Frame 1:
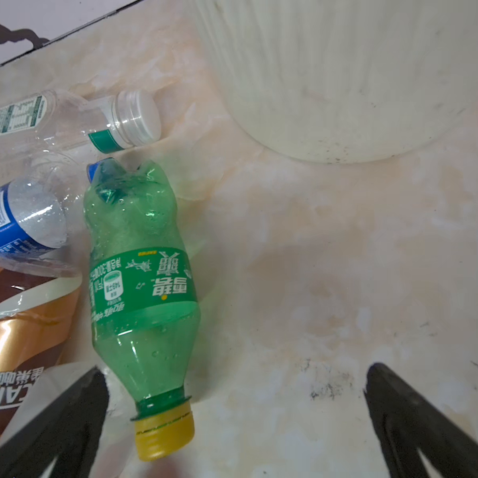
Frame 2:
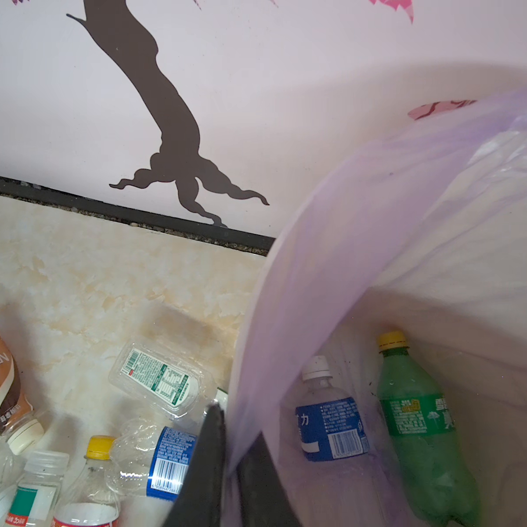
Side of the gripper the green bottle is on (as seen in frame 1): left
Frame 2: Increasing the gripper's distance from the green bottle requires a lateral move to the left.
